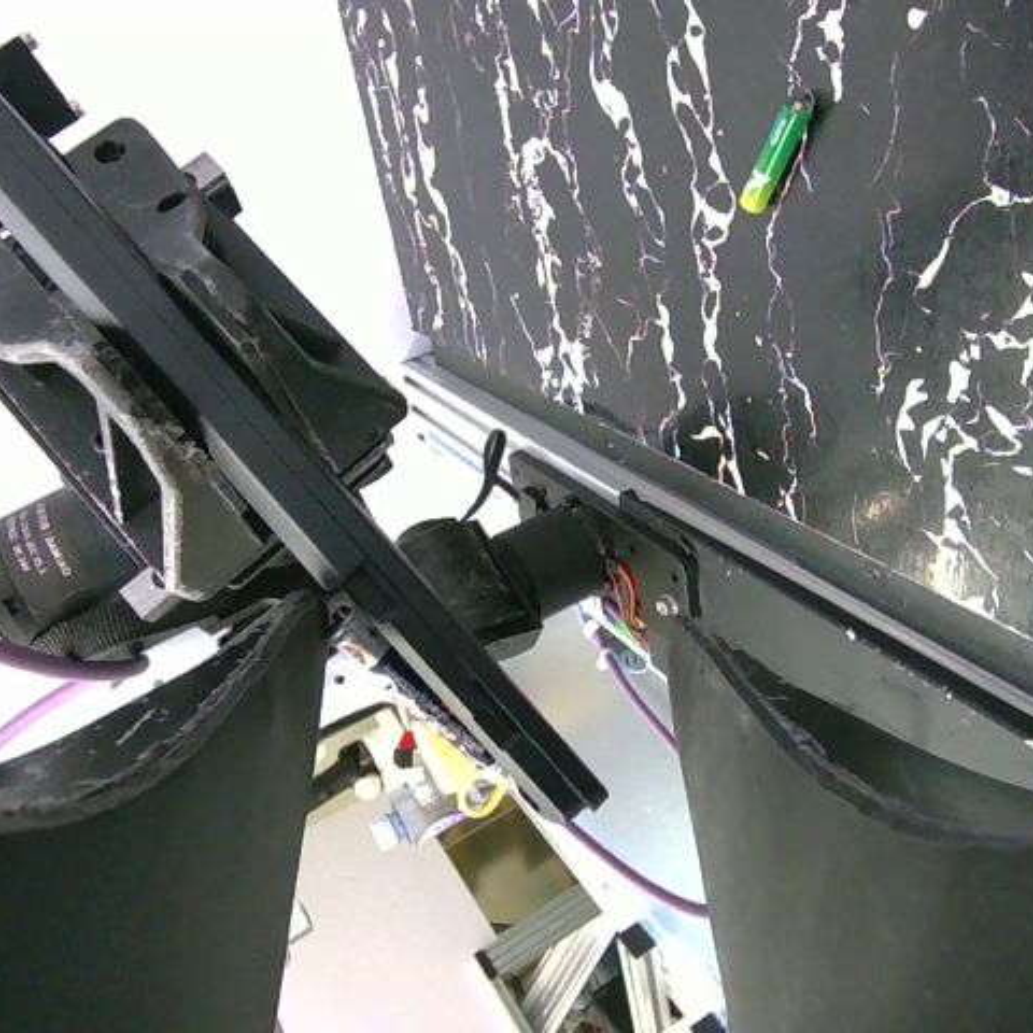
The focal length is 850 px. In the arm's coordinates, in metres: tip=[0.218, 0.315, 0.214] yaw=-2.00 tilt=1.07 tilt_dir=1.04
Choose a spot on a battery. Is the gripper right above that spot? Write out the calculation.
Battery: at (790, 128)
Where the gripper would land: (508, 635)
Offset right in the picture ≈ -0.137 m, after correcting for the viewing angle (in raw pixels, the point is right of the landing spot)
Offset up in the picture ≈ 0.012 m
Picture right, in the arm's axes = (cos(yaw), sin(yaw)) = (cos(-2.00), sin(-2.00)) = (-0.416, -0.909)
Picture up, in the arm's axes = (-sin(yaw), cos(yaw)) = (0.909, -0.416)
Move = offset right * picture right + offset up * picture up = -0.137 * (-0.416, -0.909) + 0.012 * (0.909, -0.416) = (0.068, 0.120) m
Goal = tip + move = (0.218, 0.315) + (0.068, 0.120) = (0.286, 0.435) m
Distance to move = sqrt(0.068^2 + 0.120^2) = 0.138 m
Lined up (within 0.02 m)? 0.138 >= 0.02, so no
